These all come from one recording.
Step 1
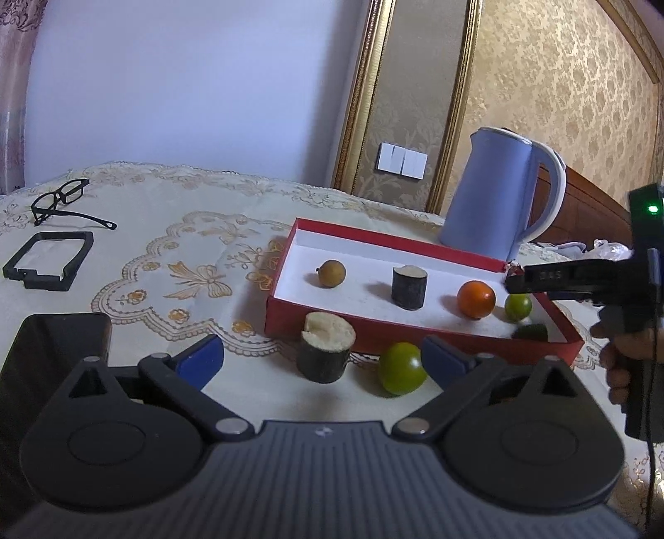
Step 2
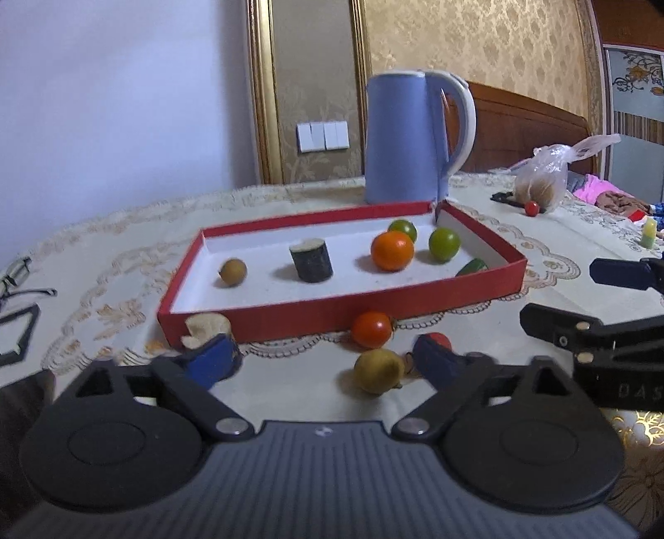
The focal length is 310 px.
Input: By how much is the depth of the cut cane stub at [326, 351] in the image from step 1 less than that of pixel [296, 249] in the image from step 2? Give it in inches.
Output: 4.4 inches
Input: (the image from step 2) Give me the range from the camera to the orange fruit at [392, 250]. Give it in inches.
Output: 11.4 inches
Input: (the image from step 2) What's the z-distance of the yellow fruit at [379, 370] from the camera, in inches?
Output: 6.4 inches
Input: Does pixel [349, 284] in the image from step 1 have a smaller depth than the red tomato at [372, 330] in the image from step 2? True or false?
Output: False
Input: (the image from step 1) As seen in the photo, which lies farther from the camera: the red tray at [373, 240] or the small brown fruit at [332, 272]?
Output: The red tray
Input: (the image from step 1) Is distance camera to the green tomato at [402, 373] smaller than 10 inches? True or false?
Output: True
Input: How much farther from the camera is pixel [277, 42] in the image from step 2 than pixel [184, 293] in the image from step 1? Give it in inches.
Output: 20.9 inches
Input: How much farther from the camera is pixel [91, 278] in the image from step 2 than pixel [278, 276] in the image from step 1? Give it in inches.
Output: 3.7 inches
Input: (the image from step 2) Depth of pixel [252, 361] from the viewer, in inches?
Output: 8.0 inches
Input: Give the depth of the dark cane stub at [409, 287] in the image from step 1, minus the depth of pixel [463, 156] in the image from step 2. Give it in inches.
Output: -5.5 inches
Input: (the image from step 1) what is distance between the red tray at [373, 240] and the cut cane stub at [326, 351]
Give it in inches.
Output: 8.9 inches
